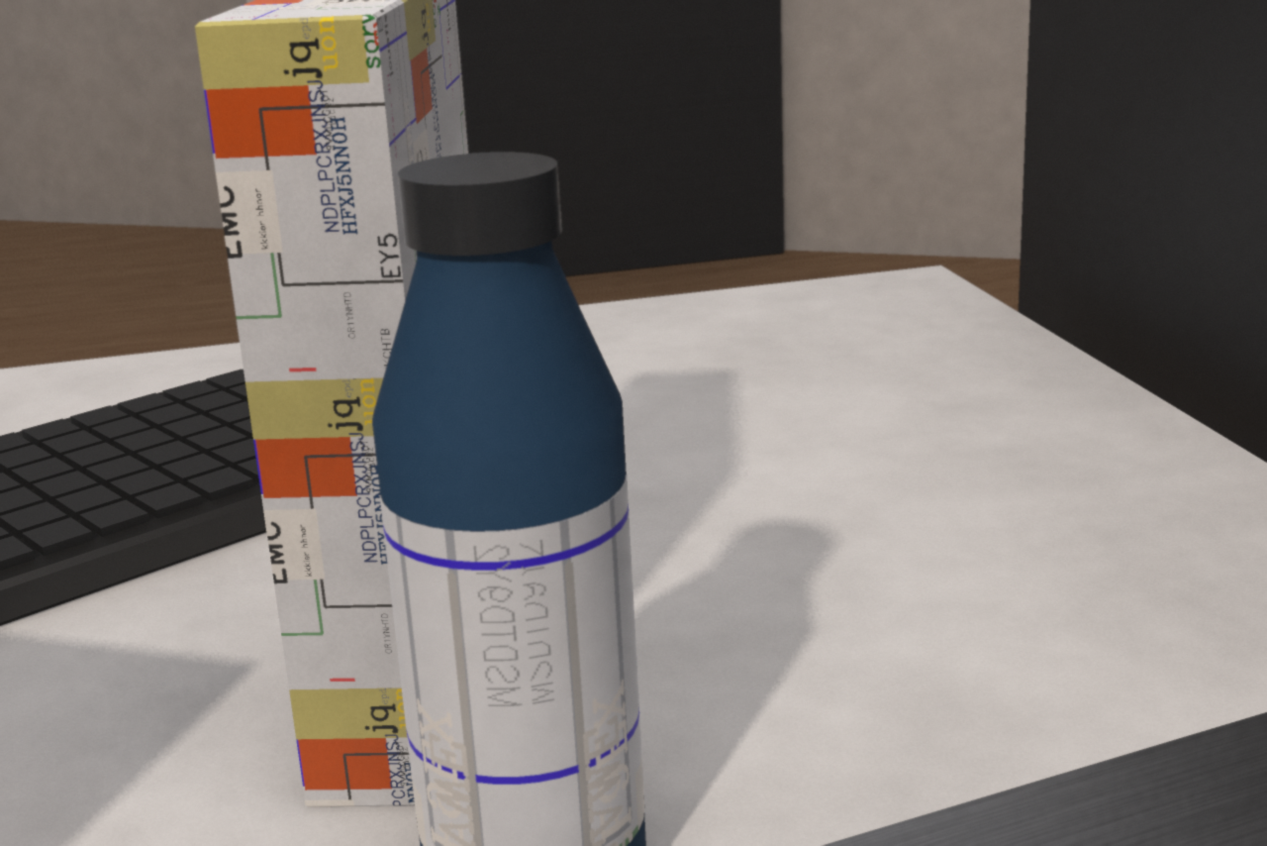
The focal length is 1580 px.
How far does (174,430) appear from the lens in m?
0.583

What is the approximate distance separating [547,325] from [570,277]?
316.0 cm

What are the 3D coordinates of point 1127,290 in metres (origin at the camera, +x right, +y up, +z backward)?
(0.226, 0.060, -0.725)

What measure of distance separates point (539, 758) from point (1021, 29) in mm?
3161

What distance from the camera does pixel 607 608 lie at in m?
0.314

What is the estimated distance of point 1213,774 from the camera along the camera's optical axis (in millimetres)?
355

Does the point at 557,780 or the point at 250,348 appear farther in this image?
the point at 250,348

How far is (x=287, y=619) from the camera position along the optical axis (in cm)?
36.2

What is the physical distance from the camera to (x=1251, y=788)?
349 millimetres

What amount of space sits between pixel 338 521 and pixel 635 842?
9.6 centimetres

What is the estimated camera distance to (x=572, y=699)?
0.314 m

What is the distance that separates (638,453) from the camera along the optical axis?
0.586 m

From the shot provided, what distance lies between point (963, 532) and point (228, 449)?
0.257 meters

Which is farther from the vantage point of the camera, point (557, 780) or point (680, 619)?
point (680, 619)

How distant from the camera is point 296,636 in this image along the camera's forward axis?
0.364 meters

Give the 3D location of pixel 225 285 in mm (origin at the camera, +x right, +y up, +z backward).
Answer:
(-906, 304, -3517)
